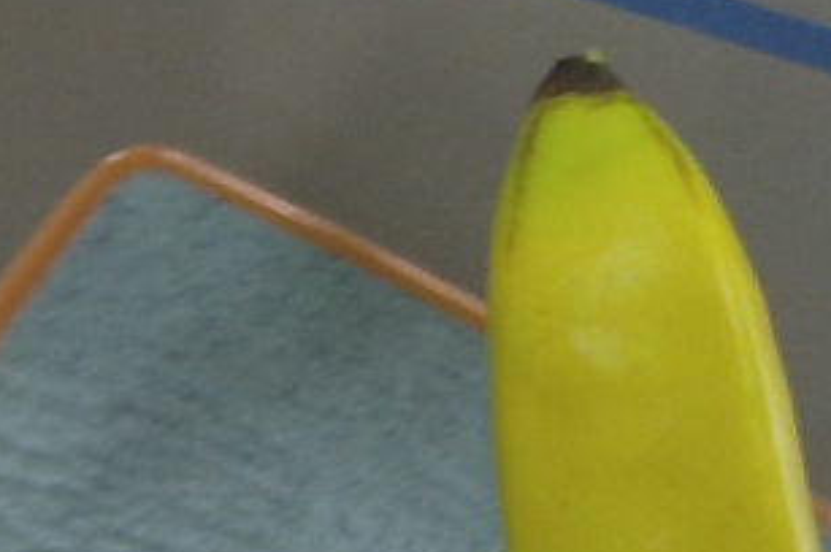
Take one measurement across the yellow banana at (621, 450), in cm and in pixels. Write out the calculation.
Physical size ≈ 3.8 cm
Endpoints: (498, 461), (797, 436)
Size in the image = √((797 − 498)² + (461 − 436)²) = 300 px
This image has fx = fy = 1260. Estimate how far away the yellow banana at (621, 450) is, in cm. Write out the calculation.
Depth = focal length × physical size ÷ size in the image = 1260 × 3.8 ÷ 300 = 16.0 cm
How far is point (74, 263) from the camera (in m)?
0.165
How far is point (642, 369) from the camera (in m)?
0.157
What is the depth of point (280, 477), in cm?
19.0
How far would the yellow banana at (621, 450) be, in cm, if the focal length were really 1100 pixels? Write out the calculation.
Depth = focal length × physical size ÷ size in the image = 1100 × 3.8 ÷ 300 = 13.9 cm
